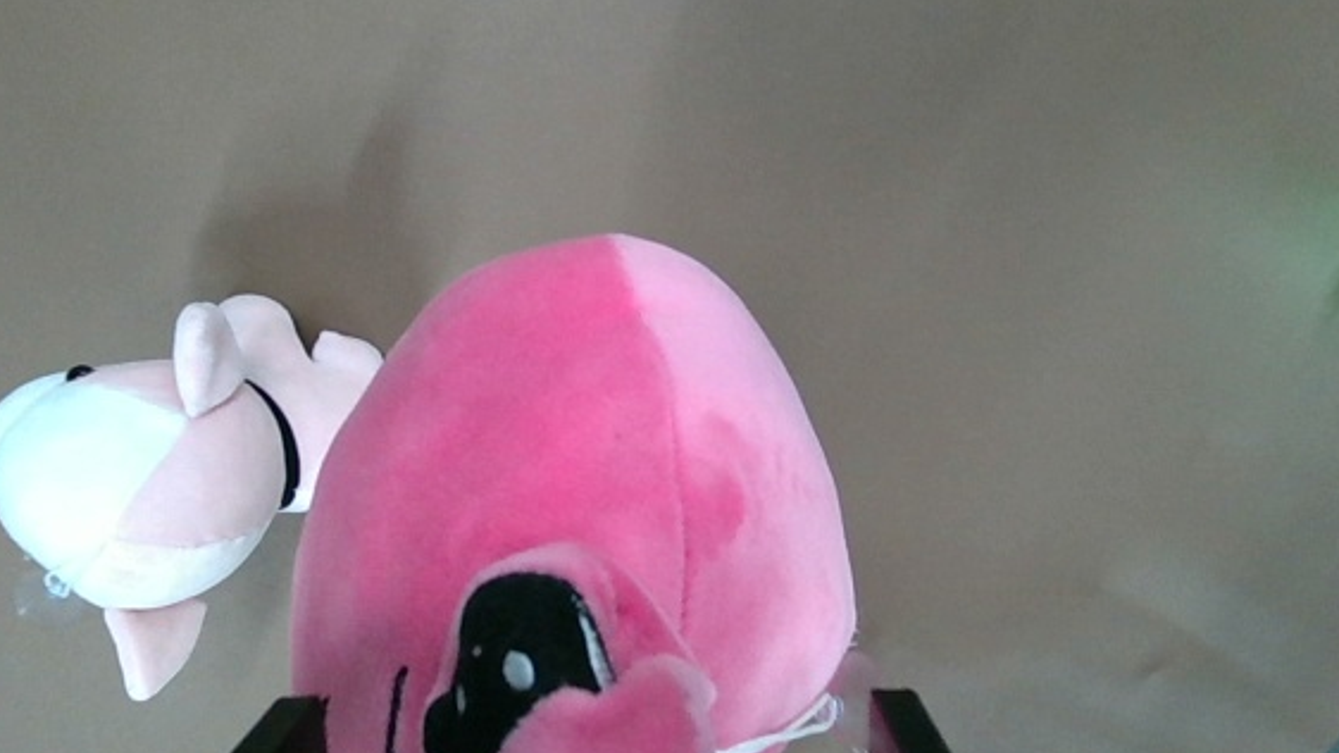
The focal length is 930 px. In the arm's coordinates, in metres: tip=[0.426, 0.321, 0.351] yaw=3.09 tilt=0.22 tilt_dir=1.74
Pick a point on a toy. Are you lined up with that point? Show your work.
Toy: at (575, 594)
Spot straight below the gripper: (597, 706)
Offset right in the picture ≈ -0.003 m
Offset up in the picture ≈ 0.034 m
Picture right, in the arm's axes = (cos(yaw), sin(yaw)) = (cos(3.09), sin(3.09)) = (-0.999, 0.052)
Picture up, in the arm's axes = (-sin(yaw), cos(yaw)) = (-0.052, -0.999)
Move = offset right × picture right + offset up × picture up = -0.003 × (-0.999, 0.052) + 0.034 × (-0.052, -0.999) = (0.001, -0.034) m
New position = tip + move = (0.426, 0.321) + (0.001, -0.034) = (0.427, 0.287) m
Length of the move = √(0.001² + (-0.034)²) = 0.034 m
Lined up (within 0.02 m)? 0.034 ≥ 0.02, so no
